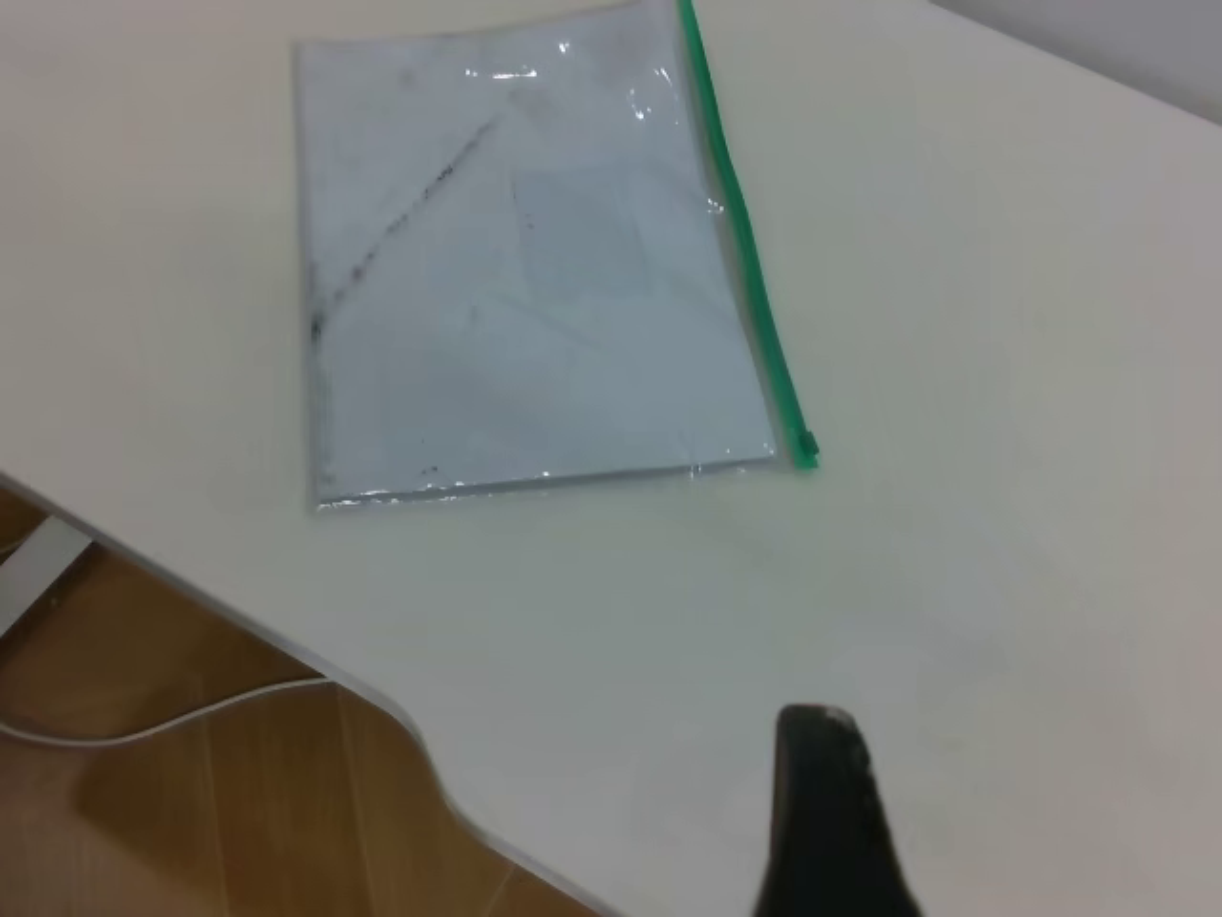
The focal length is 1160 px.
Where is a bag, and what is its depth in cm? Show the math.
Location: (516, 287)
Endpoints: (304, 268), (753, 233)
Apparent size = sqrt((753 - 304)^2 + (268 - 233)^2) = 450 px
Actual size: about 23.6 cm
Distance from the camera = focal length * actual size / apparent size = 1160 * 23.6 / 450 = 60.8 cm
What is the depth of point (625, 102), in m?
0.675
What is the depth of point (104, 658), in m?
1.159
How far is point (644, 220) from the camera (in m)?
0.628
